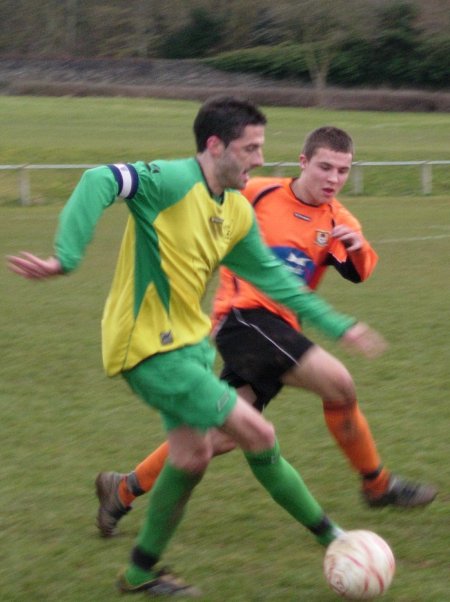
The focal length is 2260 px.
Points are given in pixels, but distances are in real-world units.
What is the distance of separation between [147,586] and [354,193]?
38485 mm

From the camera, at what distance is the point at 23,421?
12.6m

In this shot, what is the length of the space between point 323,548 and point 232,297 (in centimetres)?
145

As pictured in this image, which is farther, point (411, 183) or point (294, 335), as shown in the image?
point (411, 183)

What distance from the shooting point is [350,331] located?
321 inches

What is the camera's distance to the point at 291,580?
8.16 metres

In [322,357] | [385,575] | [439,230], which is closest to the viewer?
[385,575]

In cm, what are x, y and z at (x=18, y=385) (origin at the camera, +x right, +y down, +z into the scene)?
(-131, 54, 1434)

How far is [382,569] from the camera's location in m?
7.64

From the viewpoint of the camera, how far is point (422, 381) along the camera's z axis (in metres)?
14.5

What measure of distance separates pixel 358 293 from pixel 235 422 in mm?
14583

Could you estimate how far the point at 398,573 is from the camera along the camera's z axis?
27.2ft

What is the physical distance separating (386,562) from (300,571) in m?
0.68

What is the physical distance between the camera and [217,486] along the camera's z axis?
10305 millimetres

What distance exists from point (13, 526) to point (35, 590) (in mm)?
1285

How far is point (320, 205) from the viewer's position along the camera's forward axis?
10023 millimetres

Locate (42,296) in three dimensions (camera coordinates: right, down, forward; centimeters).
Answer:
(-173, -4, 2144)

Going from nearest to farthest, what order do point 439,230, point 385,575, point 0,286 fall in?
point 385,575 → point 0,286 → point 439,230

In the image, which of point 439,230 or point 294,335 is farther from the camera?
point 439,230

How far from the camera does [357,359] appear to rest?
627 inches

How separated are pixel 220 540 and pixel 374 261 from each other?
5.78 feet

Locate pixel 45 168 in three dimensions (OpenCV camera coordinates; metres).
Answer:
(-3.51, -2.59, 44.19)

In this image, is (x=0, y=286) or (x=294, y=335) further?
(x=0, y=286)
